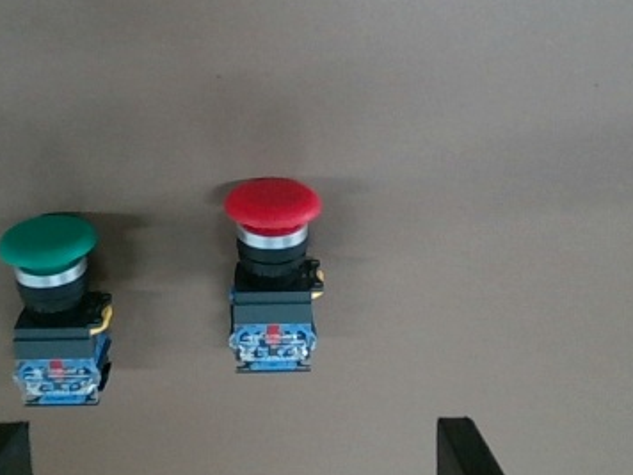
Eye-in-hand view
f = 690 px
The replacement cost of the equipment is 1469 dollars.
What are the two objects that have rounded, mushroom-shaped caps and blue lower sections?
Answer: They are push-button switches.
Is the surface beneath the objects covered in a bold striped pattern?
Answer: No, the surface is a plain greyish-beige without stripes.
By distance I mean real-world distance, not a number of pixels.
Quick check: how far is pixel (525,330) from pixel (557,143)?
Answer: 9.2 cm
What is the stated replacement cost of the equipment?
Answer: 1469 dollars
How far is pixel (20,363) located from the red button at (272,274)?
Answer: 11.4 cm
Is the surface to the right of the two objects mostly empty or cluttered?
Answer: Mostly empty.
